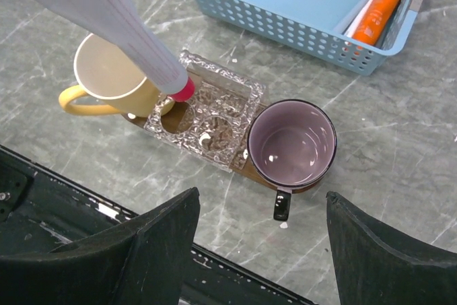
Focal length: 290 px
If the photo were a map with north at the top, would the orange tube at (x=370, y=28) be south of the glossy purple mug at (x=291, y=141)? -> no
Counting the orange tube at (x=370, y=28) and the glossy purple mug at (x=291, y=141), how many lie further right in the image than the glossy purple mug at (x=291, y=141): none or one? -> one
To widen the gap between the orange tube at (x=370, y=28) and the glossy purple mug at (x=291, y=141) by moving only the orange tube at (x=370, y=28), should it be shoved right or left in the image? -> right
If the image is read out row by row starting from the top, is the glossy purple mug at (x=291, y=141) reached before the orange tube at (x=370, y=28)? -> no
